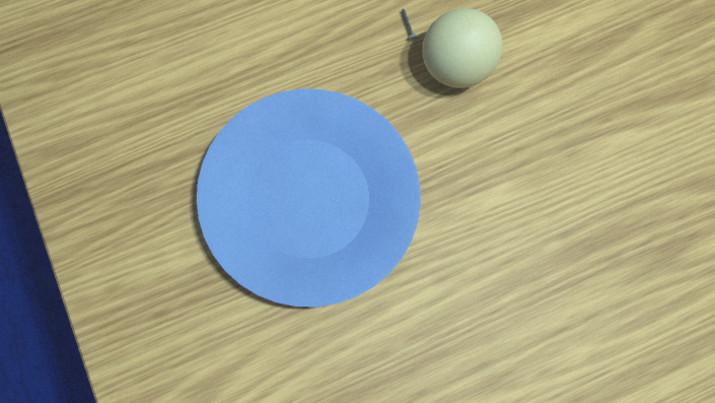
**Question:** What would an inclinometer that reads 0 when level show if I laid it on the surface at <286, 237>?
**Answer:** about 0°

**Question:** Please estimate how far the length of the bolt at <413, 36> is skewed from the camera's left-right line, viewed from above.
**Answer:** about 74°

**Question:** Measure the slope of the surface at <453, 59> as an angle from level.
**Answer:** about 49°

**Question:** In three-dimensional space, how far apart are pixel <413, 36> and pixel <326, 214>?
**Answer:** about 15.6 centimeters

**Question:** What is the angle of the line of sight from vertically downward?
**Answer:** about 14°

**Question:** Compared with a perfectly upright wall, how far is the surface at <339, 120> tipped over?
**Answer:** about 65°

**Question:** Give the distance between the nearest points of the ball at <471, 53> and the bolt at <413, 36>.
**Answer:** about 1.3 centimeters

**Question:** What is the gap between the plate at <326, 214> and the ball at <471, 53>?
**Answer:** about 4.8 centimeters

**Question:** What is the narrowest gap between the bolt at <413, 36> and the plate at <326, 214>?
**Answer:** about 7.2 centimeters

